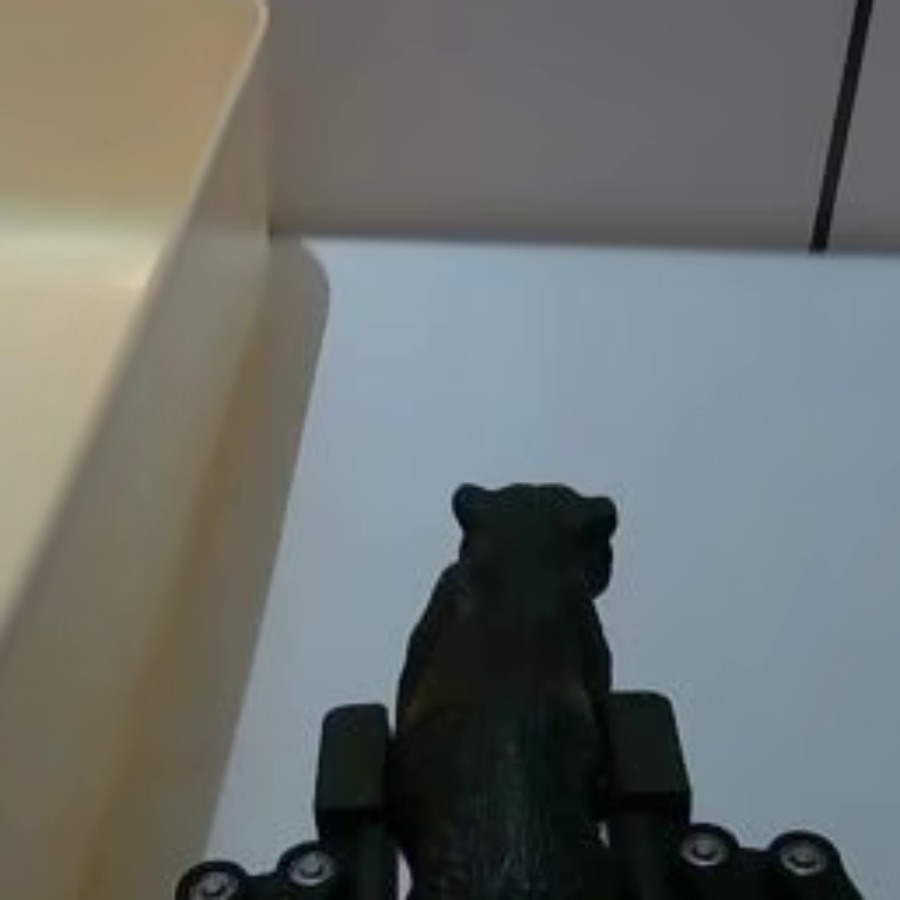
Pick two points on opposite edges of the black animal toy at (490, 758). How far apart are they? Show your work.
True size ≈ 2.5 cm
Opposite edges: (389, 761), (606, 756)
Size in pixels = sqrt((606 - 389)^2 + (761 - 756)^2) = 217 px
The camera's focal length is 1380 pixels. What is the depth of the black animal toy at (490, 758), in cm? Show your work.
Depth = focal length * true size / size in pixels = 1380 * 2.5 / 217 = 15.9 cm
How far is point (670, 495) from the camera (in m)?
0.316
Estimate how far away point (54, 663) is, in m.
0.184
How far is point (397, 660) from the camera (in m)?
0.272
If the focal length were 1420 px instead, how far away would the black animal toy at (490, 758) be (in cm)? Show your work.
Depth = focal length * true size / size in pixels = 1420 * 2.5 / 217 = 16.4 cm
